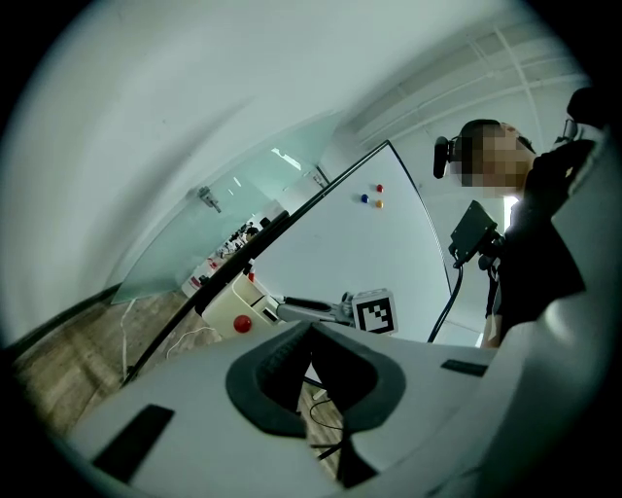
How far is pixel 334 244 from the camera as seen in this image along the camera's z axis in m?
0.41

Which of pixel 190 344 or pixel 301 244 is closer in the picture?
pixel 301 244

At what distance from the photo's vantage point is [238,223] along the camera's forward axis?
152.1cm

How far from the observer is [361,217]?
444 millimetres

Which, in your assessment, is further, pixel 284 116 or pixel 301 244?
pixel 284 116

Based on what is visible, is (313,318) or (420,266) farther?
(420,266)

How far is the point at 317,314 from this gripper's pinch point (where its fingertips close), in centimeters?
11.7

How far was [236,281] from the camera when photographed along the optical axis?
252 mm

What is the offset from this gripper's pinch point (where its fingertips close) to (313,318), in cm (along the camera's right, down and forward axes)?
(-0.4, 5.5, 10.2)

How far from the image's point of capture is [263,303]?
24.7 cm

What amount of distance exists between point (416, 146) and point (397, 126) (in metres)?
0.44

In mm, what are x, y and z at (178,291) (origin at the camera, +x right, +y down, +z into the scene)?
(-1523, 498, 1313)

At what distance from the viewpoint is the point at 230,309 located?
0.717 feet

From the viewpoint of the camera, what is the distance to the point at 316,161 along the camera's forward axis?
1824 millimetres

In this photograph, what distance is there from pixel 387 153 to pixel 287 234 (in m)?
0.54

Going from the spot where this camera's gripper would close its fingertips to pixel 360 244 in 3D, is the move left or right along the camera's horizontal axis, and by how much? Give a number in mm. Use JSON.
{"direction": "right", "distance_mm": 145}

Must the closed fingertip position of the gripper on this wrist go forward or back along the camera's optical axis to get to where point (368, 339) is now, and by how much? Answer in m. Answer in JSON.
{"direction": "back", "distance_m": 0.037}

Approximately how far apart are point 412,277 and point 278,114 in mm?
1074

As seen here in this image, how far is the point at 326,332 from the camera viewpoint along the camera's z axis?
0.290 feet

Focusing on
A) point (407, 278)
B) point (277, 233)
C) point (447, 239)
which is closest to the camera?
point (277, 233)

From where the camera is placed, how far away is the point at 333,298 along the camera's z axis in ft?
1.34

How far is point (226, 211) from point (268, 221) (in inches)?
40.48

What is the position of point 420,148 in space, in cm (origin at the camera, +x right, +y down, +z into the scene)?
(166.2, -151.8, 166.3)

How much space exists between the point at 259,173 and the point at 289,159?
1.174ft

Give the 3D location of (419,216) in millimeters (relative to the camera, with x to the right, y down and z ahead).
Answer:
(496, -145, 574)

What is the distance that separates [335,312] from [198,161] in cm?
80.2

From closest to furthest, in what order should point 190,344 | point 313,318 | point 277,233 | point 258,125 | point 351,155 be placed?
point 313,318, point 277,233, point 258,125, point 190,344, point 351,155
